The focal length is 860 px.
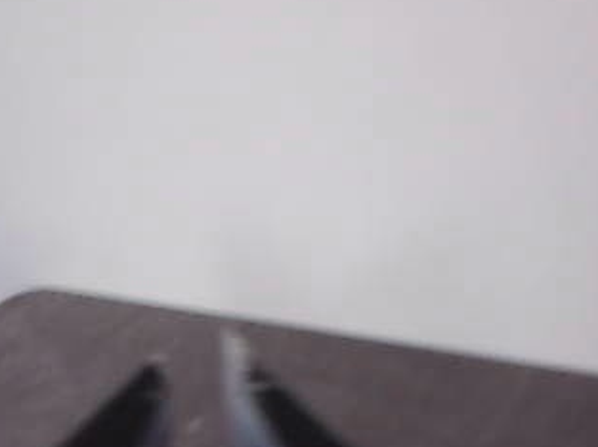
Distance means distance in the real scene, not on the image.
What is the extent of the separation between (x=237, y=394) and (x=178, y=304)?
3.077ft

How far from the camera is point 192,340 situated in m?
0.980

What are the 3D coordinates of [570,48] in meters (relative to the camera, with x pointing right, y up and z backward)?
(0.218, 0.142, -0.729)

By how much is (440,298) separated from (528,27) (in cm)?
28.4

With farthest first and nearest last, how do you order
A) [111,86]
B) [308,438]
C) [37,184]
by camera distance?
[37,184] → [111,86] → [308,438]

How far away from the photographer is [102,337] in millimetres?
1014

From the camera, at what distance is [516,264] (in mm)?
831

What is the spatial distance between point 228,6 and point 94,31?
0.173 metres

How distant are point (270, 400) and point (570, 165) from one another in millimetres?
700

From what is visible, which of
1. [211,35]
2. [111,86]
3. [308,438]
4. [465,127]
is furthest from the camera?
[111,86]

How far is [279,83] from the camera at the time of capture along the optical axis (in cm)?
86.0

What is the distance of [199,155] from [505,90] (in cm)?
33.5

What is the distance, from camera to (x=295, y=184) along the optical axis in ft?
2.962

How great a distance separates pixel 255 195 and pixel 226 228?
0.061 meters

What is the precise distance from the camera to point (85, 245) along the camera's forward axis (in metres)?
1.070

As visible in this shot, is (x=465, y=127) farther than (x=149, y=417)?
Yes

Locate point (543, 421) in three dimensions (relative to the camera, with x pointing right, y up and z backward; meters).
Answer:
(0.208, -0.170, -0.773)

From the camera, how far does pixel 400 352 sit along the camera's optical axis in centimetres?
90.7

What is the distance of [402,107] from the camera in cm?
81.5

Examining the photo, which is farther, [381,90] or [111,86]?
[111,86]

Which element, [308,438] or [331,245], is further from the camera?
[331,245]

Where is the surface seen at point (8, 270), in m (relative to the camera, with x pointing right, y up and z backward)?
(-0.398, -0.065, -1.149)

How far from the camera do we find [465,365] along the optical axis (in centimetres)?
87.0
